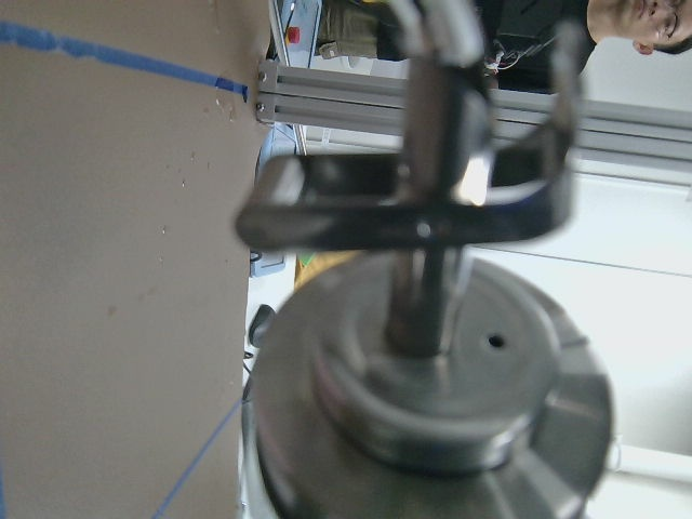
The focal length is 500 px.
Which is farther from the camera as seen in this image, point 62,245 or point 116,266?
point 116,266

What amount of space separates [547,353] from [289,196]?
0.08 m

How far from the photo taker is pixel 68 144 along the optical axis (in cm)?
28.6

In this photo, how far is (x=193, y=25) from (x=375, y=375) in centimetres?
38.2

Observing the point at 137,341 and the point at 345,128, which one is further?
the point at 345,128

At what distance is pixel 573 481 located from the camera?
0.11 m

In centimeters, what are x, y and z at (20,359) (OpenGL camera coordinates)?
(-17.9, -5.6, -27.2)

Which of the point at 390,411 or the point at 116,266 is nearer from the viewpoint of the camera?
the point at 390,411

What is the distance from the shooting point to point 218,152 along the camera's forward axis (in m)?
0.50

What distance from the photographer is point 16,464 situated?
0.28 meters

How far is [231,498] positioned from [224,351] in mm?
261

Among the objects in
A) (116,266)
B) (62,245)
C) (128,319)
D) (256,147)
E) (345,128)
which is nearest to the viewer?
(62,245)

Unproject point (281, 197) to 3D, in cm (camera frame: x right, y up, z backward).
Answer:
(-1.7, 1.5, -12.7)

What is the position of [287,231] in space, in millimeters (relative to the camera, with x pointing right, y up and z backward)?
(-13, 6, -109)

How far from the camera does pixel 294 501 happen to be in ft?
0.37

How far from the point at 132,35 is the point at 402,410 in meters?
0.32

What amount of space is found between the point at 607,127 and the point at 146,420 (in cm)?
52.4

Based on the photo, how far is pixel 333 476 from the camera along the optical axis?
0.372 ft

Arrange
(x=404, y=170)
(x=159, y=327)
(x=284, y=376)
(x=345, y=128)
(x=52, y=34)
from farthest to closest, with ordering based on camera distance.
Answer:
1. (x=345, y=128)
2. (x=159, y=327)
3. (x=52, y=34)
4. (x=284, y=376)
5. (x=404, y=170)

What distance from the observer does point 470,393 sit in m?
0.12

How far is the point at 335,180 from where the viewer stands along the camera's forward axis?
14.4cm

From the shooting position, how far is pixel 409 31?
9.8 cm

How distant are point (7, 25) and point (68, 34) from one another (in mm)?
42
